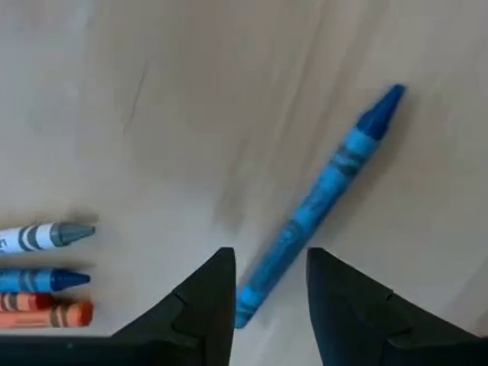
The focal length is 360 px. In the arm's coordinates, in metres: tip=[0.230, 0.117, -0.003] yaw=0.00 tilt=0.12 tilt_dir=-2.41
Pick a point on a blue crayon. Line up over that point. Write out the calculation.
Blue crayon: pixel (328, 198)
Spot straight below the gripper: (275, 254)
Gap right in the image ≈ 0.014 m
Gap up in the image ≈ 0.021 m
Image right, in the arm's axes = (cos(yaw), sin(yaw)) = (cos(0.00), sin(0.00)) = (1.000, 0.000)
Image up, in the arm's axes = (-sin(yaw), cos(yaw)) = (0.000, 1.000)
Move = gap right × image right + gap up × image up = 0.014 × (1.000, 0.000) + 0.021 × (0.000, 1.000) = (0.014, 0.021) m
Target = tip + move = (0.230, 0.117) + (0.014, 0.021) = (0.244, 0.138) m
Distance to move = √(0.014² + 0.021²) = 0.025 m
Lined up before moving (within 0.02 m)? 0.025 ≥ 0.02, so no
